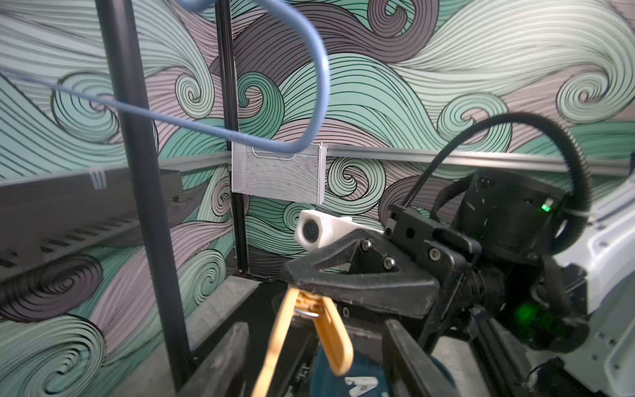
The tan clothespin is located 19 mm from the end effector's fingertips.
